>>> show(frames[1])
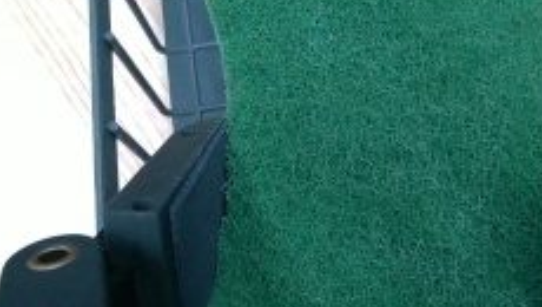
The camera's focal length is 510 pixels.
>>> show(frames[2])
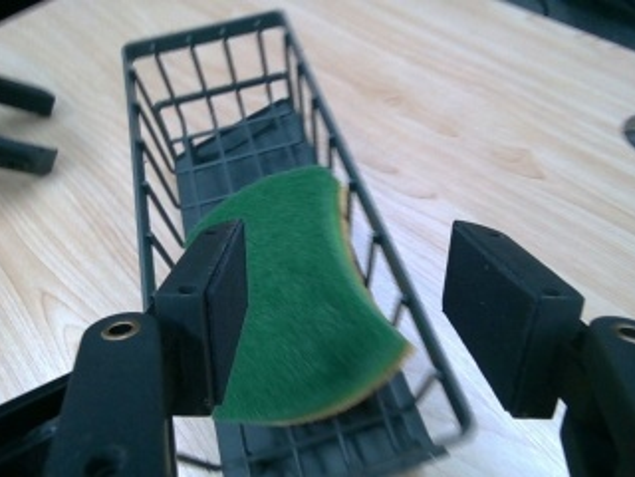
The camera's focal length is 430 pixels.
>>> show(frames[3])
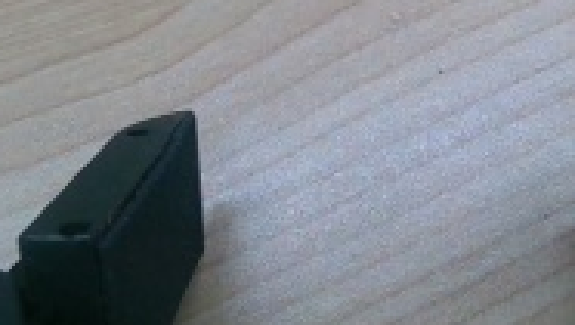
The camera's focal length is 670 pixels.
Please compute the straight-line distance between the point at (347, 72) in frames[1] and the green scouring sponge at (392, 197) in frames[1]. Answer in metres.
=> ~0.023 metres
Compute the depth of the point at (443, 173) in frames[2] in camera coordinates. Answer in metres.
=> ~0.307 metres
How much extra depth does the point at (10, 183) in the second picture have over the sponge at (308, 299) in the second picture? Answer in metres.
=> ~0.161 metres
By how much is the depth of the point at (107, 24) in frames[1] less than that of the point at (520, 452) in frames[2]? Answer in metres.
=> 0.060 metres
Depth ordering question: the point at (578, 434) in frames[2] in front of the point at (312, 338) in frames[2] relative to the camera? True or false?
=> True
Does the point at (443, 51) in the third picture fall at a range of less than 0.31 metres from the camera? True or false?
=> True
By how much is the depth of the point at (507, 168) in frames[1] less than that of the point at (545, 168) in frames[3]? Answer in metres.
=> 0.037 metres
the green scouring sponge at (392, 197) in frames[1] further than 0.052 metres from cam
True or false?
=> True
